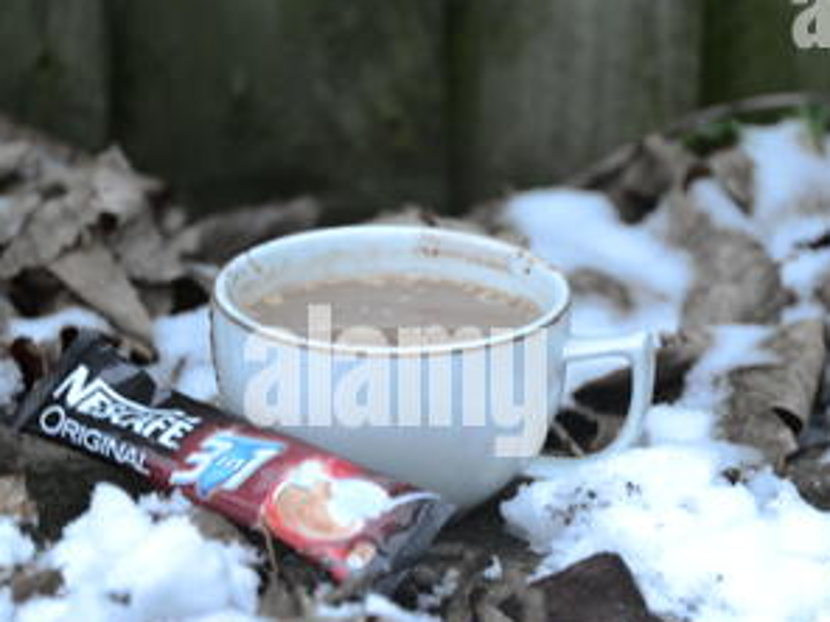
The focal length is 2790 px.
[request] how long is the thing, the brown coffee
(1) 0.044 m
(2) 0.088 m
(3) 0.177 m
[reply] 2
[request] Give an estimate of the overall length of the mug rim.
(1) 0.109 m
(2) 0.054 m
[reply] 1
